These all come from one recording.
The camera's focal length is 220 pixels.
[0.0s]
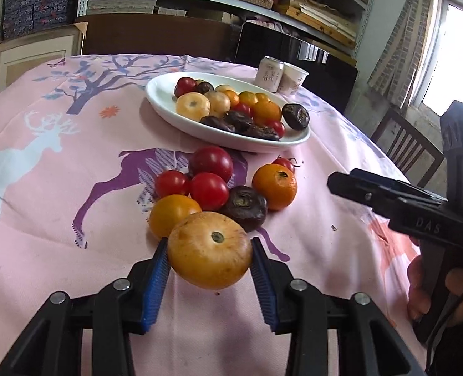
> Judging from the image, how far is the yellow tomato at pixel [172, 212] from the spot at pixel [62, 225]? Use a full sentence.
Between the yellow tomato at pixel [172, 212] and the spot at pixel [62, 225], the distance is 9.3 cm.
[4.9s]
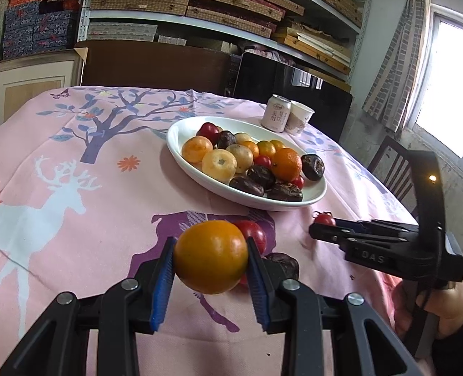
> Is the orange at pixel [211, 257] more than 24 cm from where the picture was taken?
no
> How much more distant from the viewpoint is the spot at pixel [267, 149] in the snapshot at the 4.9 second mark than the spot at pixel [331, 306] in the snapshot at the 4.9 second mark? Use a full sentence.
The camera's distance to the spot at pixel [267, 149] in the snapshot at the 4.9 second mark is greater than its distance to the spot at pixel [331, 306] in the snapshot at the 4.9 second mark by 27.9 cm.
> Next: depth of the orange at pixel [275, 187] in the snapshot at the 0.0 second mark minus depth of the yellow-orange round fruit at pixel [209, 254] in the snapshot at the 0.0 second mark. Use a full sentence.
The additional distance from the camera to the orange at pixel [275, 187] in the snapshot at the 0.0 second mark, beyond the yellow-orange round fruit at pixel [209, 254] in the snapshot at the 0.0 second mark, is 9.6 cm.
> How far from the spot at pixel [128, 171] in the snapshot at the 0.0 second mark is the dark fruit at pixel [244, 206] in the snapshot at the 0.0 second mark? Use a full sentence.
The 3D distance between the dark fruit at pixel [244, 206] in the snapshot at the 0.0 second mark and the spot at pixel [128, 171] in the snapshot at the 0.0 second mark comes to 11.5 cm.
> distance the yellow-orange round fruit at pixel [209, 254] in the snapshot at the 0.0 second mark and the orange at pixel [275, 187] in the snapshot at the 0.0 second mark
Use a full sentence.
Going straight from the yellow-orange round fruit at pixel [209, 254] in the snapshot at the 0.0 second mark to the orange at pixel [275, 187] in the snapshot at the 0.0 second mark covers 11.2 cm.
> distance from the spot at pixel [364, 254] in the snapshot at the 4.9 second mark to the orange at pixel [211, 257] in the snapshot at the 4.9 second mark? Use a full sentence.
The estimated distance from the orange at pixel [211, 257] in the snapshot at the 4.9 second mark to the spot at pixel [364, 254] in the snapshot at the 4.9 second mark is 13.3 cm.
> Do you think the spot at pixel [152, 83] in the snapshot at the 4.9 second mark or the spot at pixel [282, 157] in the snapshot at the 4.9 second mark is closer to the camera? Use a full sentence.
Of the spot at pixel [152, 83] in the snapshot at the 4.9 second mark and the spot at pixel [282, 157] in the snapshot at the 4.9 second mark, the shallower in depth is the spot at pixel [282, 157] in the snapshot at the 4.9 second mark.
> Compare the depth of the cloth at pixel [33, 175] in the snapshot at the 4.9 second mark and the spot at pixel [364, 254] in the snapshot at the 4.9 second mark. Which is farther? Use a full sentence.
For the cloth at pixel [33, 175] in the snapshot at the 4.9 second mark versus the spot at pixel [364, 254] in the snapshot at the 4.9 second mark, the deeper object is the cloth at pixel [33, 175] in the snapshot at the 4.9 second mark.
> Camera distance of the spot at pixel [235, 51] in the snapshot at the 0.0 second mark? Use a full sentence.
The distance from the camera to the spot at pixel [235, 51] in the snapshot at the 0.0 second mark comes out to 112.8 cm.
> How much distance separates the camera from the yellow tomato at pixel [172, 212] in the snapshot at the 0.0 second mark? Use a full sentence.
Measured from the camera, the yellow tomato at pixel [172, 212] in the snapshot at the 0.0 second mark is 13.8 cm away.
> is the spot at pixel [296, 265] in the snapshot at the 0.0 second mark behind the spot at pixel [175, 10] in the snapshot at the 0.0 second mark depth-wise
no
